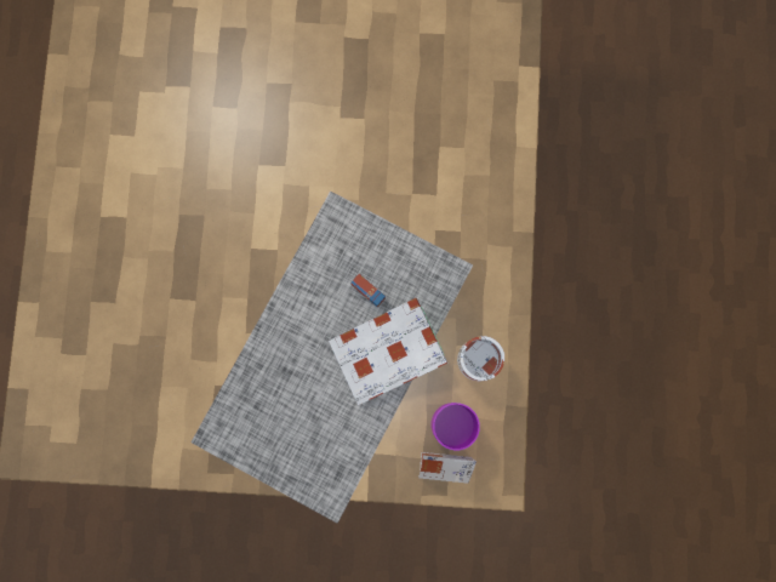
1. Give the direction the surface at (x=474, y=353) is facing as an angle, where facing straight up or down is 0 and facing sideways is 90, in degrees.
Approximately 0°
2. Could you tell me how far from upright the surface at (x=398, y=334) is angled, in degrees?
Approximately 76°
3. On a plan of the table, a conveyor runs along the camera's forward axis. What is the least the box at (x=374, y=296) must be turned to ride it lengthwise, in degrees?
Approximately 47°
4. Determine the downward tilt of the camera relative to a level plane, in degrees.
Approximately 83°
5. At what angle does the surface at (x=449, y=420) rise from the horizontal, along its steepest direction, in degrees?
Approximately 0°
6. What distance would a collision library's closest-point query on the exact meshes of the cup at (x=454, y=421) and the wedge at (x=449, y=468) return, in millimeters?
Approximately 11 mm
